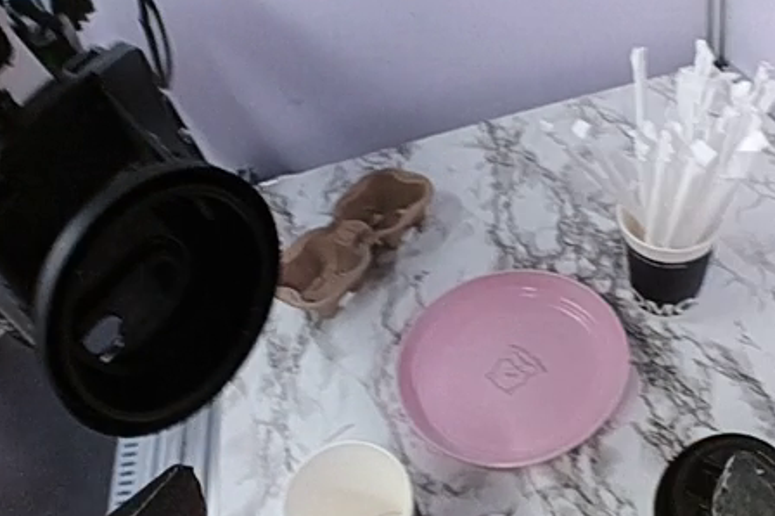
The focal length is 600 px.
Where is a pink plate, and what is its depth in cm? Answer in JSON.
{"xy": [514, 369], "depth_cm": 50.4}
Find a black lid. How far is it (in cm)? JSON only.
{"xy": [687, 487], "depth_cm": 28.4}
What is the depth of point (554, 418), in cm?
45.9
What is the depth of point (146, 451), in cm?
50.3
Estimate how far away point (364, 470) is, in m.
0.364
